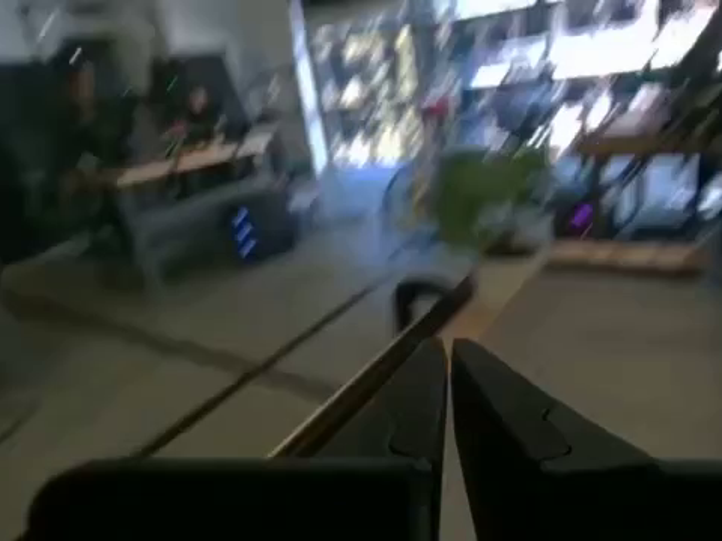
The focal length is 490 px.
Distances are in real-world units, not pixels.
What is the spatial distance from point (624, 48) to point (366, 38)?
2.170m

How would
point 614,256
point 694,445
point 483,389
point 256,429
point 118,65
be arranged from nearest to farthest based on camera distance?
1. point 483,389
2. point 694,445
3. point 614,256
4. point 256,429
5. point 118,65

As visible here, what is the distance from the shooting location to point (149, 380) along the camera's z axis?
7.619 ft

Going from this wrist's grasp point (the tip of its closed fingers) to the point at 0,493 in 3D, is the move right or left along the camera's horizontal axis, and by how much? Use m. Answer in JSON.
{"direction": "left", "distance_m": 1.250}

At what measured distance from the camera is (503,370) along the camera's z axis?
0.085m

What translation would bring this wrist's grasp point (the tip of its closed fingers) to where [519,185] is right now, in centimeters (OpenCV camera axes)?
(15.5, -11.4, 41.8)

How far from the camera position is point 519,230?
21.42 inches

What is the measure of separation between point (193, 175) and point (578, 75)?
116.69 inches

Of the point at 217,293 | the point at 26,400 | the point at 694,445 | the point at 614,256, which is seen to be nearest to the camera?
the point at 694,445

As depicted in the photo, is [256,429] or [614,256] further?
[256,429]

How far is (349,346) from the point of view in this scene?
7.468 feet

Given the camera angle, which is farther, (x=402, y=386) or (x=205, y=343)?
(x=205, y=343)

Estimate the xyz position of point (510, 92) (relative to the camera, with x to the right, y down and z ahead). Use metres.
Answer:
(1.189, -1.415, 3.771)

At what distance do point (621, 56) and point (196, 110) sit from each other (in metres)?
3.233

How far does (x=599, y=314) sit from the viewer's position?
24.16 inches

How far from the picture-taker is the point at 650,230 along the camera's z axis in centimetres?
240.6

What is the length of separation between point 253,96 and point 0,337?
8.583ft

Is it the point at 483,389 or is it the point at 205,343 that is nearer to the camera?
the point at 483,389

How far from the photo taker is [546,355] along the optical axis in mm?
550

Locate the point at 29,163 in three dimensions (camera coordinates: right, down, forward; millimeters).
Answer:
(-2353, -767, 3704)

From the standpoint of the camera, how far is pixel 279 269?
11.535 feet

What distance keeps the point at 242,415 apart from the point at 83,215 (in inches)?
109.70

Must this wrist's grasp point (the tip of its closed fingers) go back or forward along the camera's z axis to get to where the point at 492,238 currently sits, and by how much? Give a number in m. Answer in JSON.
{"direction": "forward", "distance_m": 0.437}

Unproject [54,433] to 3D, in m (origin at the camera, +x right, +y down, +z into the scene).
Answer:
(-1.225, 0.658, 2.069)

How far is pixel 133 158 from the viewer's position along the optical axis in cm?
374.5

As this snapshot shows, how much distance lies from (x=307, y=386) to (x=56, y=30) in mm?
3407

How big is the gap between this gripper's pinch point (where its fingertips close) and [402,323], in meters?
0.643
